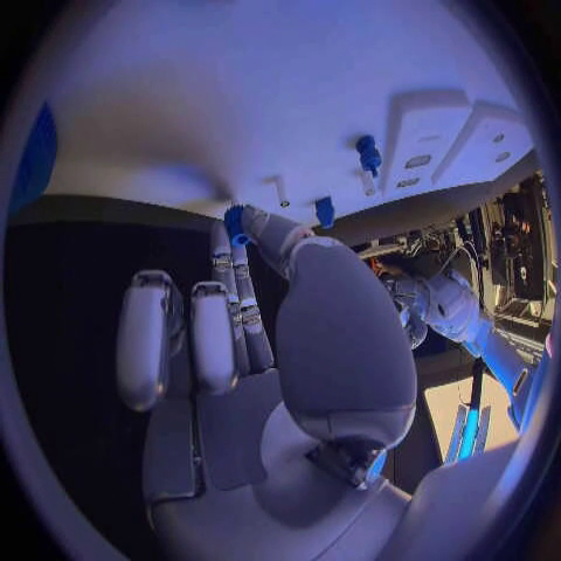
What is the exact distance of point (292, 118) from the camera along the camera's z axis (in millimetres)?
65

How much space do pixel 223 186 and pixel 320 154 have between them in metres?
0.074

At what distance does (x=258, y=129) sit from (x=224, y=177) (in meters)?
0.042

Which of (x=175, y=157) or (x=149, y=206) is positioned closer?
(x=175, y=157)

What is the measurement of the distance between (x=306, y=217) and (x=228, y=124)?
0.164 metres

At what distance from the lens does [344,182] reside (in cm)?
13.3

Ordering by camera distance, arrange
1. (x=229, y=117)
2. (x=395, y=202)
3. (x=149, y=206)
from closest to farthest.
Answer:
(x=229, y=117), (x=149, y=206), (x=395, y=202)

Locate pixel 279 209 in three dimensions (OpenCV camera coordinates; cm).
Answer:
(0.4, -6.4, 17.1)

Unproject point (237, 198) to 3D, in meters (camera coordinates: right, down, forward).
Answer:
(-0.034, -0.058, 0.130)

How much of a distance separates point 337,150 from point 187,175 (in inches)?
4.03

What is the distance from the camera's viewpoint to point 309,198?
0.157 meters

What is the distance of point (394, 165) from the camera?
93 mm

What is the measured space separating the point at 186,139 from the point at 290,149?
0.201ft

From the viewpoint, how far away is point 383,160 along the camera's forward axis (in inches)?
3.86

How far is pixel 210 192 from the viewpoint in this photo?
0.112 meters

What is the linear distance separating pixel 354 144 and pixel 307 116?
1.70 inches

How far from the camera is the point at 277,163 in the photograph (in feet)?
0.320

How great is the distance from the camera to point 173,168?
7.6cm

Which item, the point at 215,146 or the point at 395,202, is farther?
the point at 395,202

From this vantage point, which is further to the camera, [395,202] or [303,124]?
[395,202]

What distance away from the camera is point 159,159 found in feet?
0.212

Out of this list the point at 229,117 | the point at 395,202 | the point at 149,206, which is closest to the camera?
the point at 229,117

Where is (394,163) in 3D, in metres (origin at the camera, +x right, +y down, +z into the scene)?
(0.094, -0.074, 0.091)
